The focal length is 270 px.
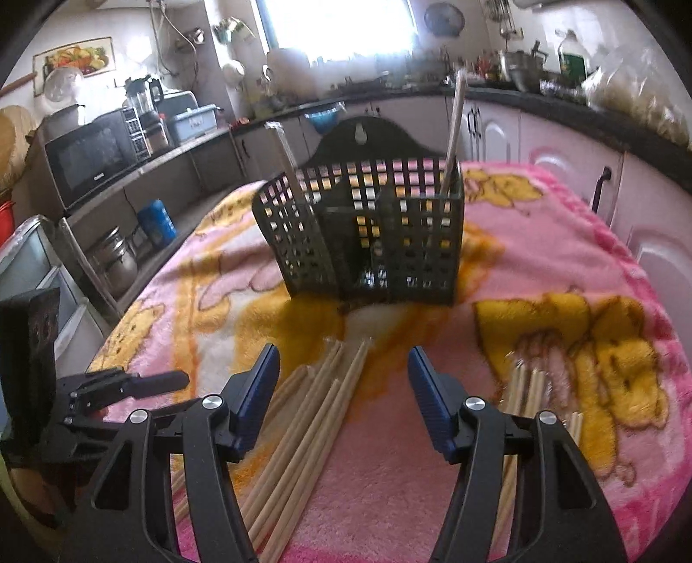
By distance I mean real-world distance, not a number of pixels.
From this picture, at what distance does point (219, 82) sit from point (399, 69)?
49.27 inches

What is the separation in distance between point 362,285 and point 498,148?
0.813 m

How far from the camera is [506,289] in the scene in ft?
0.724

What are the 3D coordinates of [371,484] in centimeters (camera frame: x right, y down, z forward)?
(1.7, 12.5, 13.1)

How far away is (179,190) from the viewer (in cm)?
138.4

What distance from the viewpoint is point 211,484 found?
4.3 cm

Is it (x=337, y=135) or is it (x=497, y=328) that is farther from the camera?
(x=337, y=135)

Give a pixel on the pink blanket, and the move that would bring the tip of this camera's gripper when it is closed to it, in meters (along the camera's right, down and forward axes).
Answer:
(540, 269), offset (0.208, -0.053, 0.098)

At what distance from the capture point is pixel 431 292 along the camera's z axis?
221mm

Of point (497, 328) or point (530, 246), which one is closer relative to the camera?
point (497, 328)

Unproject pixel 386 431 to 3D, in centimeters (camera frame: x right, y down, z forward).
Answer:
(2.8, 9.9, 15.8)

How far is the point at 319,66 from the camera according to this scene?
4.741 ft

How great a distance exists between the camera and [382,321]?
22.5cm

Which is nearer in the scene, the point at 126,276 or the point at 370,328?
the point at 370,328

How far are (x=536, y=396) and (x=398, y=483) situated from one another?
114 millimetres

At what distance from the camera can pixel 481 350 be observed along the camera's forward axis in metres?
0.186

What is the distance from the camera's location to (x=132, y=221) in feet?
3.378

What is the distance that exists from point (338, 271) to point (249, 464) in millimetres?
181
